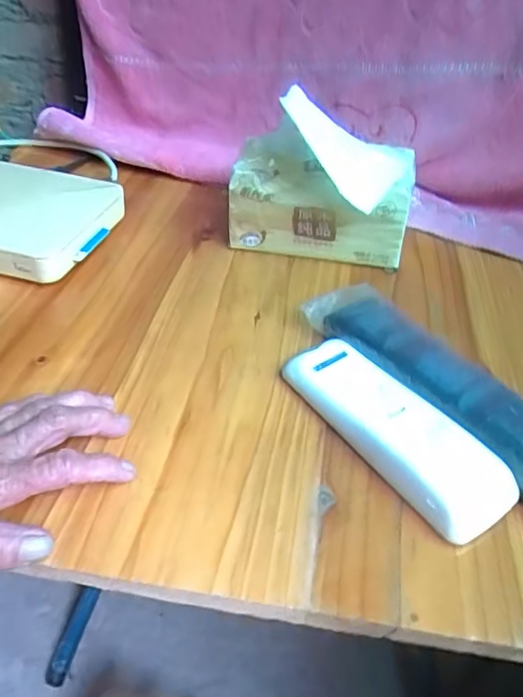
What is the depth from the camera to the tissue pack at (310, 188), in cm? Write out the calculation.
Edges: (228, 181), (415, 181)
Real span parallel to the image plane: about 15.6 cm
Span in the image = 415 - 228 = 187 px
Focal length: about 550 px
Distance from the camera = focal length * real span / span in the image = 550 * 15.6 / 187 = 45.9 cm
